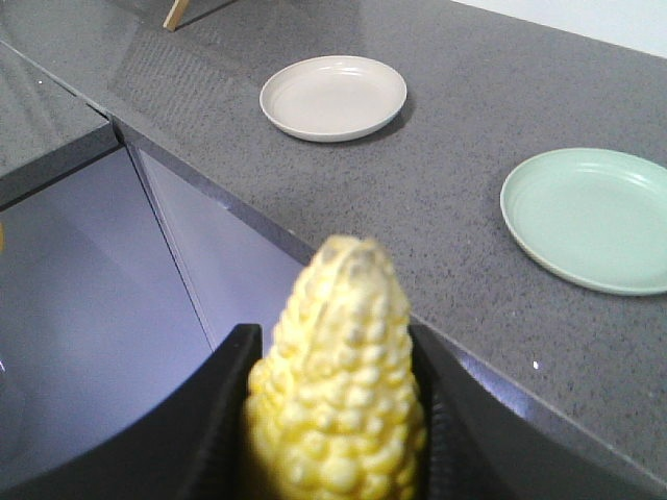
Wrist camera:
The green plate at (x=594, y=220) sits 52.0 centimetres from the camera.
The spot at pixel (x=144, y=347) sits 101.6 centimetres from the camera.
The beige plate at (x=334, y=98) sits 71.4 centimetres from the camera.
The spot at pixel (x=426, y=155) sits 61.9 centimetres from the camera.
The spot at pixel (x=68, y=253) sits 78.5 centimetres from the camera.
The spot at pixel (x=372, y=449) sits 8.2 centimetres from the camera.
